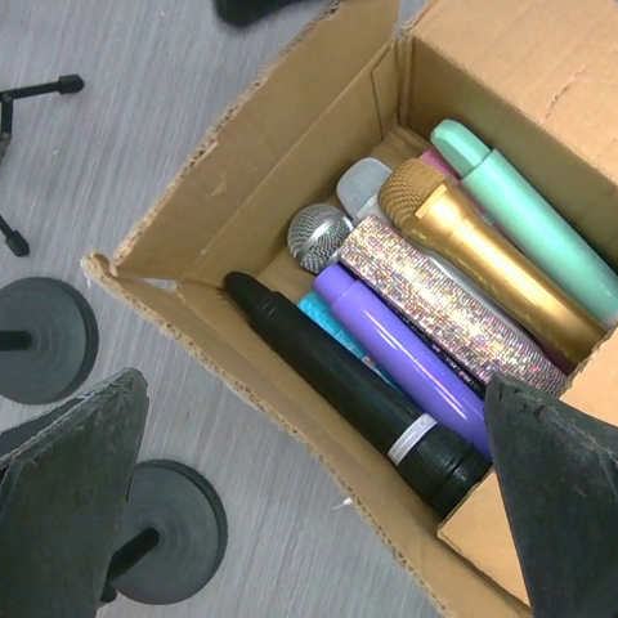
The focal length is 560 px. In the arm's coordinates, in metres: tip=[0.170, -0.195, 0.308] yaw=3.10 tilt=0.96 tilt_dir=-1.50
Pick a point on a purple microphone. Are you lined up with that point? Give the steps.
Purple microphone: pixel (403, 354)
Spot straight below the gripper: (377, 365)
Error right in the picture ~ 0.018 m
Error up in the picture ~ 0.007 m
Picture right, in the arm's axes = (cos(yaw), sin(yaw)) = (cos(3.10), sin(3.10)) = (-0.999, 0.042)
Picture up, in the arm's axes = (-sin(yaw), cos(yaw)) = (-0.042, -0.999)
Move = error right * picture right + error up * picture up = 0.018 * (-0.999, 0.042) + 0.007 * (-0.042, -0.999) = (-0.018, -0.006) m
New position = tip + move = (0.170, -0.195) + (-0.018, -0.006) = (0.152, -0.201) m
Length of the move = sqrt((-0.018)**2 + (-0.006)**2) = 0.019 m
Lined up (within 0.02 m)? 0.019 < 0.02, so yes
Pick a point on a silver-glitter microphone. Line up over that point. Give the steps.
Silver-glitter microphone: pixel (319, 228)
Spot straight below the gripper: (377, 365)
Error right in the picture ~ -0.040 m
Error up in the picture ~ 0.096 m
Picture right, in the arm's axes = (cos(yaw), sin(yaw)) = (cos(3.10), sin(3.10)) = (-0.999, 0.042)
Picture up, in the arm's axes = (-sin(yaw), cos(yaw)) = (-0.042, -0.999)
Move = error right * picture right + error up * picture up = -0.040 * (-0.999, 0.042) + 0.096 * (-0.042, -0.999) = (0.036, -0.098) m
New position = tip + move = (0.170, -0.195) + (0.036, -0.098) = (0.206, -0.293) m
Length of the move = sqrt(0.036**2 + (-0.098)**2) = 0.104 m
Already lined up (within 0.02 m)? 0.104 >= 0.02, so no
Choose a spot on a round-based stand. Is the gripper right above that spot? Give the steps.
Round-based stand: pixel (39, 305)
Spot straight below the gripper: (377, 365)
Error right in the picture ~ -0.287 m
Error up in the picture ~ 0.048 m
Picture right, in the arm's axes = (cos(yaw), sin(yaw)) = (cos(3.10), sin(3.10)) = (-0.999, 0.042)
Picture up, in the arm's axes = (-sin(yaw), cos(yaw)) = (-0.042, -0.999)
Move = error right * picture right + error up * picture up = -0.287 * (-0.999, 0.042) + 0.048 * (-0.042, -0.999) = (0.285, -0.060) m
New position = tip + move = (0.170, -0.195) + (0.285, -0.060) = (0.455, -0.255) m
Length of the move = sqrt(0.285**2 + (-0.060)**2) = 0.291 m
Lined up (within 0.02 m)? 0.291 >= 0.02, so no
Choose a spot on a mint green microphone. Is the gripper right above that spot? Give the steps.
Mint green microphone: pixel (509, 200)
Spot straight below the gripper: (377, 365)
Error right in the picture ~ 0.087 m
Error up in the picture ~ 0.106 m
Picture right, in the arm's axes = (cos(yaw), sin(yaw)) = (cos(3.10), sin(3.10)) = (-0.999, 0.042)
Picture up, in the arm's axes = (-sin(yaw), cos(yaw)) = (-0.042, -0.999)
Move = error right * picture right + error up * picture up = 0.087 * (-0.999, 0.042) + 0.106 * (-0.042, -0.999) = (-0.091, -0.102) m
New position = tip + move = (0.170, -0.195) + (-0.091, -0.102) = (0.079, -0.297) m
Length of the move = sqrt((-0.091)**2 + (-0.102)**2) = 0.137 m
Lined up (within 0.02 m)? 0.137 >= 0.02, so no
